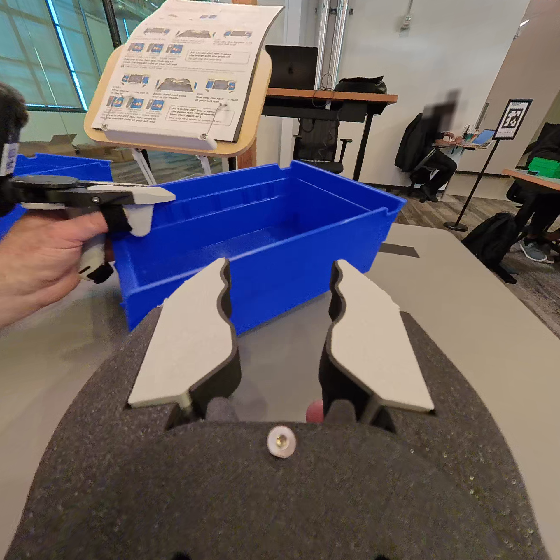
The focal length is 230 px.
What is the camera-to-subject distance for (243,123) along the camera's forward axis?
16.39 inches

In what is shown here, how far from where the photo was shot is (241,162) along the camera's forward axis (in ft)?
8.781

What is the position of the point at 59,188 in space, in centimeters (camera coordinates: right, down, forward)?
(-22.3, -9.2, 23.8)

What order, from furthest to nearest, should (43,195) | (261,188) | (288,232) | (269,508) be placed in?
(288,232) > (261,188) > (43,195) > (269,508)

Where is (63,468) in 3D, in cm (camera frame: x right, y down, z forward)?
(-4.4, 3.9, 4.8)

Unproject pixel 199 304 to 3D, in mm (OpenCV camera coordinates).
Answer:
(-31, 9, 91)

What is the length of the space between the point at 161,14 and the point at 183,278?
723mm

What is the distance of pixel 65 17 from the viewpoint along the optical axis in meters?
4.453

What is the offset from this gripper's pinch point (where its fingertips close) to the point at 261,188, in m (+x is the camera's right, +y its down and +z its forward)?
(-0.031, -0.138, 0.236)

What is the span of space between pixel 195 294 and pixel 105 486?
62mm

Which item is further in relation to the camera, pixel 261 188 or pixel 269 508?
pixel 261 188

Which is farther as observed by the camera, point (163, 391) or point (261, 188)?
point (261, 188)

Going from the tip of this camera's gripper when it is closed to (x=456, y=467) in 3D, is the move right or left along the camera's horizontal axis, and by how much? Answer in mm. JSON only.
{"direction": "right", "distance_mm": 36}

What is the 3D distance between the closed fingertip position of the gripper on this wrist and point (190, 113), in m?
0.441

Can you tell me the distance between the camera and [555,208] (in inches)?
68.32

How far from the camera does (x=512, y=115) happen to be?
7.040ft

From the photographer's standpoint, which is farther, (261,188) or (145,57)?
(145,57)

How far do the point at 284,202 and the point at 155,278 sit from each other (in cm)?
24.3

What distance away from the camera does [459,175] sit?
12.917ft

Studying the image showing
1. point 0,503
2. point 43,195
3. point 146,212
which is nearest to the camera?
point 0,503

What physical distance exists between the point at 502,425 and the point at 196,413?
0.893 feet

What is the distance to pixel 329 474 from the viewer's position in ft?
0.147

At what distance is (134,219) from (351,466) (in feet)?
1.079

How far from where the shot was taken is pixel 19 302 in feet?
0.789

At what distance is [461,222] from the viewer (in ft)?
9.753

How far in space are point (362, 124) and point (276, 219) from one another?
13.694ft

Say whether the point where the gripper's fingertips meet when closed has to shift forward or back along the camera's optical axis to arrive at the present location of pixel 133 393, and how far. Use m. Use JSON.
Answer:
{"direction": "back", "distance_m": 0.082}
